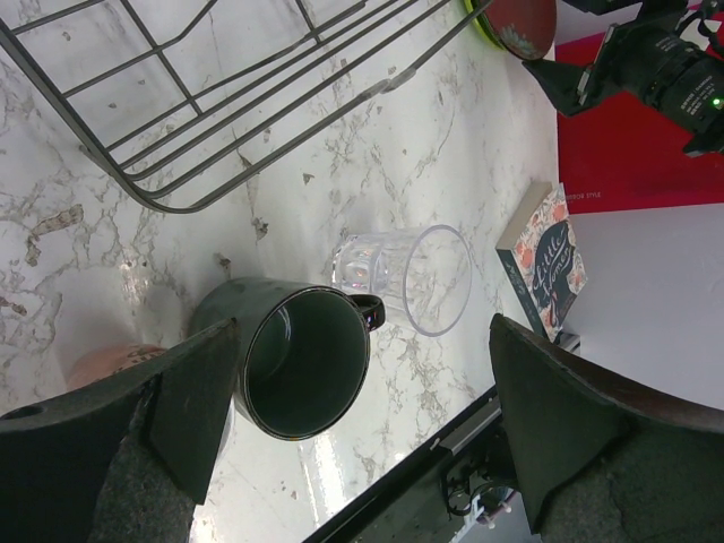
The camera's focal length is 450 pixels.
If you compare the dark grey mug and the dish rack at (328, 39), the one nearest the gripper jaws is the dark grey mug.
